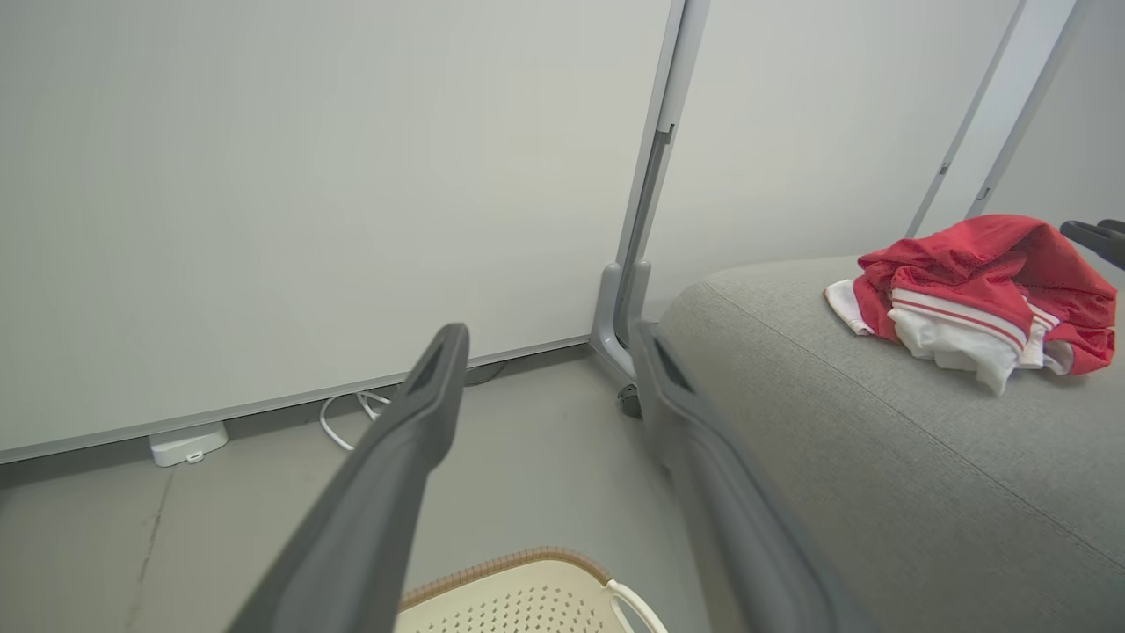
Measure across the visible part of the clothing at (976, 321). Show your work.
Actual size ≈ 16.6 cm
Edge pixels: (953, 225), (994, 394)
Size in the image = sqrt((994 - 953)^2 + (394 - 225)^2) = 174 px
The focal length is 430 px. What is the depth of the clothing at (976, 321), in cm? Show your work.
Distance = focal length * actual size / size in the image = 430 * 16.6 / 174 = 41.0 cm
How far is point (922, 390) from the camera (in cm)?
38.5
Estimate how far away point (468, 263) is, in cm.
68.5
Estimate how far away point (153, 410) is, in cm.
55.7
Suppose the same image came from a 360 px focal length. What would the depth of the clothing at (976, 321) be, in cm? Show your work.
Distance = focal length * actual size / size in the image = 360 * 16.6 / 174 = 34.3 cm
